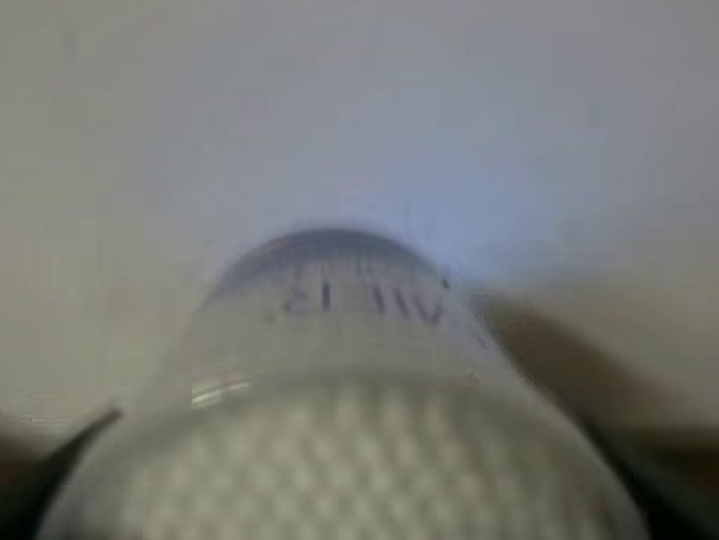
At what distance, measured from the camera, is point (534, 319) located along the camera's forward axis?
0.257 m

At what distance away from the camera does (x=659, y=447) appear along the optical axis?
0.282 meters

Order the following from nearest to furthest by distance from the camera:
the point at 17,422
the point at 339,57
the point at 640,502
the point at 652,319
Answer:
the point at 640,502 < the point at 339,57 < the point at 652,319 < the point at 17,422

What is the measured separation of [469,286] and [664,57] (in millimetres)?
122

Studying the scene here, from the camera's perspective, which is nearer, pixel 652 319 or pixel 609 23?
pixel 609 23

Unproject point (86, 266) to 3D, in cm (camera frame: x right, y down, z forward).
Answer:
(-16.8, -0.2, 29.6)

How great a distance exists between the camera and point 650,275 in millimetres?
229

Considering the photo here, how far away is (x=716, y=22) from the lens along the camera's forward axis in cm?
16.9

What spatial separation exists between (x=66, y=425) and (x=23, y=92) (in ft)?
1.009

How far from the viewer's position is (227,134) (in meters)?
0.226

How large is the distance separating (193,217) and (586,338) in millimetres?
211

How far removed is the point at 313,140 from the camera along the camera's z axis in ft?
0.724

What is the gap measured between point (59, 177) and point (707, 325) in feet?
1.097

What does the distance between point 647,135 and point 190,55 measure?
7.36 inches

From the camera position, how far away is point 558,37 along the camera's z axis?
0.180 metres

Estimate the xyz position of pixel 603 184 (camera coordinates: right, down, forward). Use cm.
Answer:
(9.9, -3.5, 20.8)

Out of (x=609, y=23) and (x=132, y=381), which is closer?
(x=609, y=23)

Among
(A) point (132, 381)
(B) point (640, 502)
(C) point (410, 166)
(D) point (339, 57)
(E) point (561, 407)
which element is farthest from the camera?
(A) point (132, 381)

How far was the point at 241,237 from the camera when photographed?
260 millimetres

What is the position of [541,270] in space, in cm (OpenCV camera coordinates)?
(8.5, 0.0, 23.8)

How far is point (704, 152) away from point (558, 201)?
0.175 ft

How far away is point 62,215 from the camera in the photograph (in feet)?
0.904

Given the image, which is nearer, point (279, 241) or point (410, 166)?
point (410, 166)
